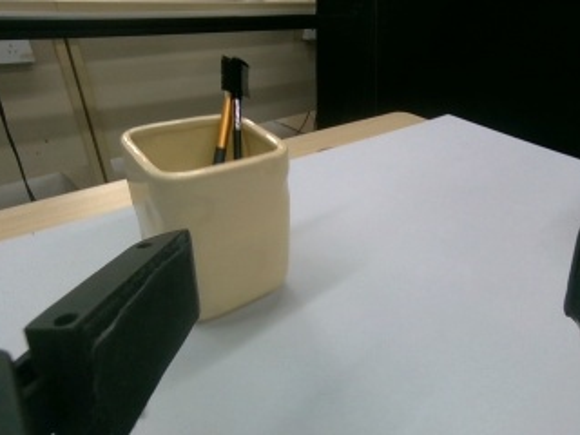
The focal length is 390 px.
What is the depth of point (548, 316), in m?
0.286
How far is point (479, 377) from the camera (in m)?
0.238
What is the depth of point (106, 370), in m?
0.059
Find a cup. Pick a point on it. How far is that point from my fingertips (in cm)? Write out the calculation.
Where the fingertips would meet: at (377, 243), depth ≈ 11.4 cm
Cup: at (223, 200), depth ≈ 21.5 cm
Ahead = object depth - fingertip depth = 21.5 - 11.4 = 10.1 cm
Right of the fingertips ≈ -7.5 cm
Down from the fingertips ≈ -1.7 cm
Total distance = sqrt(ahead^2 + right^2 + down^2) = sqrt(10.1^2 + (-7.5)^2 + (-1.7)^2) = 12.7 cm
